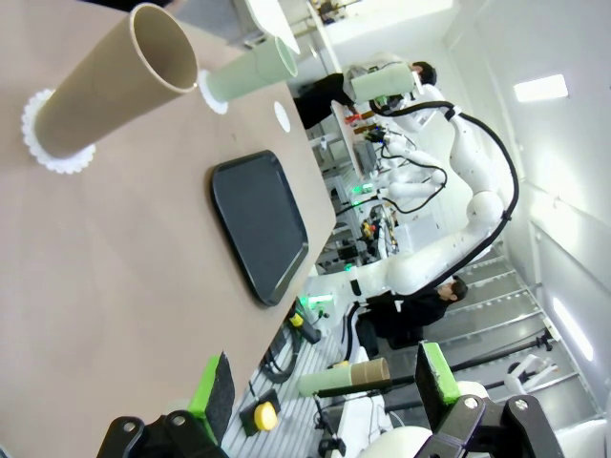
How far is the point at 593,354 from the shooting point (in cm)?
230.5

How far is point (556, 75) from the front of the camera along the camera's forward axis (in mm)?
2163

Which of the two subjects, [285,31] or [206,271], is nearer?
[206,271]

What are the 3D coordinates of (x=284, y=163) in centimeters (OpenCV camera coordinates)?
(-5.3, -18.6, 90.2)

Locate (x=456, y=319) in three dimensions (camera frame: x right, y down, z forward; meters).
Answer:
(1.980, 1.107, 4.172)

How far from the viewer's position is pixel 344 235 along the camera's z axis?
2824 millimetres

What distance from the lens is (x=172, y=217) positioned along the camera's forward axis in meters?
0.431

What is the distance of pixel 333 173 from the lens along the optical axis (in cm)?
292.1

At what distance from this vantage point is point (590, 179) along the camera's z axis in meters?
2.206

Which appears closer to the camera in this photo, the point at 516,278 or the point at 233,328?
the point at 233,328

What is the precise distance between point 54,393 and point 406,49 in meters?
5.274

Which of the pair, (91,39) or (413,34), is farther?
(413,34)

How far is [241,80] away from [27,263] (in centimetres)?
48.9

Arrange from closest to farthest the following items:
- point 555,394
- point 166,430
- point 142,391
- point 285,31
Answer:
point 166,430 < point 142,391 < point 285,31 < point 555,394

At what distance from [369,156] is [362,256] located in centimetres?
79.1

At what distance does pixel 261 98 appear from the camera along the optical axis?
863 millimetres

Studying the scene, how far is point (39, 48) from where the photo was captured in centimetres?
25.7

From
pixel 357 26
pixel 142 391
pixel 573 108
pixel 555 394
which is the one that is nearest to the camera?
pixel 142 391

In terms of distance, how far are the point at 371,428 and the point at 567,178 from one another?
114.93 inches

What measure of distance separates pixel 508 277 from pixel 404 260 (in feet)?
13.826

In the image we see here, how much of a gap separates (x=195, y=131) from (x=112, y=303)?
0.328 meters

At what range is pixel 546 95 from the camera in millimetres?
2433

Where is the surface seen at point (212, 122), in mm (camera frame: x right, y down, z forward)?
(-168, -202, 593)
